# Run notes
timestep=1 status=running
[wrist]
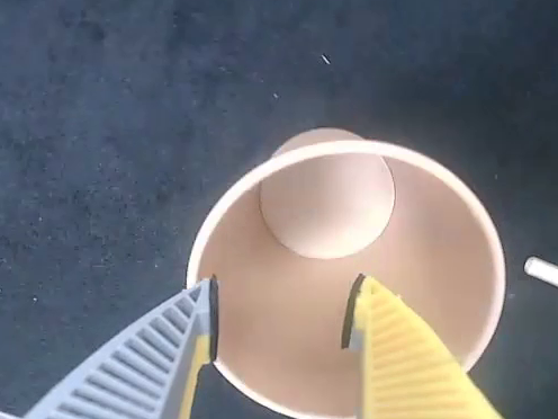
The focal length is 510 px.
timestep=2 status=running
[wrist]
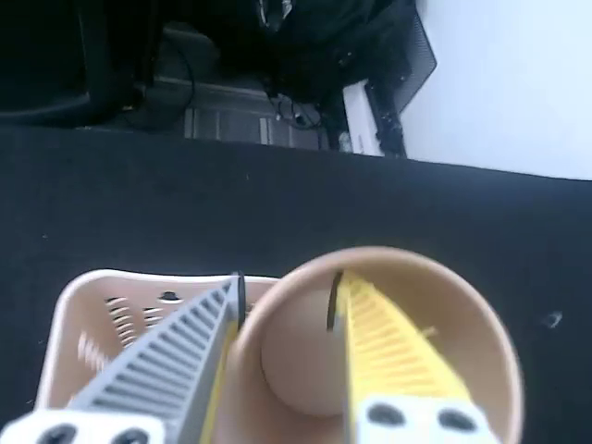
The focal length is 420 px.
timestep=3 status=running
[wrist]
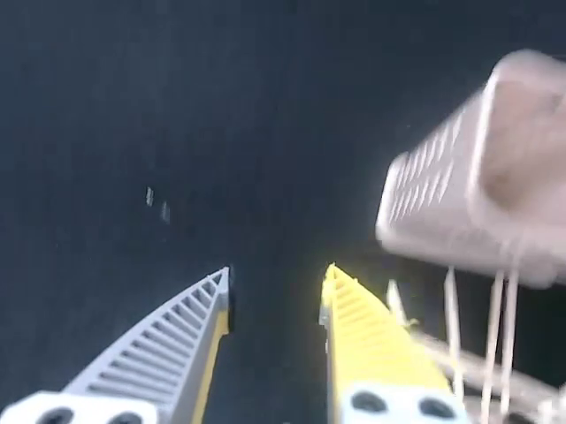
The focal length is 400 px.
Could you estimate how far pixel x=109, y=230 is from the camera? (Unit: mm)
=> It's roughly 319 mm from the lens.
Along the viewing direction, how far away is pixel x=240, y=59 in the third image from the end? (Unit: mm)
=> Around 187 mm.
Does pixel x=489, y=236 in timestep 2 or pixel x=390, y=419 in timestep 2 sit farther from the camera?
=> That would be pixel x=489, y=236 in timestep 2.
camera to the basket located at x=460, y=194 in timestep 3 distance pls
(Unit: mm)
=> Depth: 184 mm.
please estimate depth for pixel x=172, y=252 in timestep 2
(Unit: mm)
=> Approximately 352 mm.
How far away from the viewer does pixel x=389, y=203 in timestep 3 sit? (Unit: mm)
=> 308 mm from the camera.
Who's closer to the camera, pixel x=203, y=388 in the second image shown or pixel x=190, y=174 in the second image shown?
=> It's pixel x=203, y=388 in the second image shown.
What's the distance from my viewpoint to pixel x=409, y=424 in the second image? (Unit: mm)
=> About 73 mm from the camera.
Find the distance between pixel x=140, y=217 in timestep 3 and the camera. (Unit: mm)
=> Around 319 mm.
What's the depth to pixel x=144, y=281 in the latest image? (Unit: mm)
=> I'd say 313 mm.
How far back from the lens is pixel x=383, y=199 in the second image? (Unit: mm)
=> Depth: 430 mm.
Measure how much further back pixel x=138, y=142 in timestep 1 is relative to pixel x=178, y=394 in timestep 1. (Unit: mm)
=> 102 mm farther.
